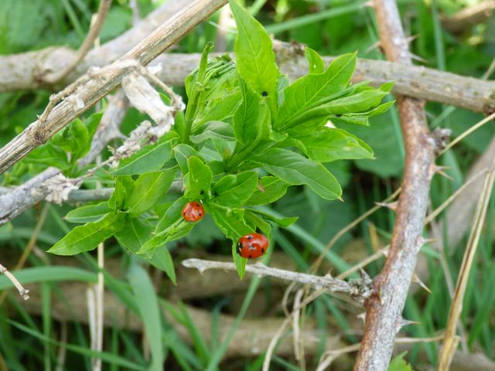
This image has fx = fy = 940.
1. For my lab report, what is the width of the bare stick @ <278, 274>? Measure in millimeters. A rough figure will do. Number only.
2
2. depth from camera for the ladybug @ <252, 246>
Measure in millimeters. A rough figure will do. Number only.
219
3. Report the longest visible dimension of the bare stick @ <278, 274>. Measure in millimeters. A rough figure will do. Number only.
46
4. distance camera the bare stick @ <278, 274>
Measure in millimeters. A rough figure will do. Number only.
243
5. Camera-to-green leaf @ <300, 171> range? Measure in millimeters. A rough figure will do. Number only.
204
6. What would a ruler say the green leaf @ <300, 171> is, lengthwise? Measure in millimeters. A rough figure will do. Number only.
20
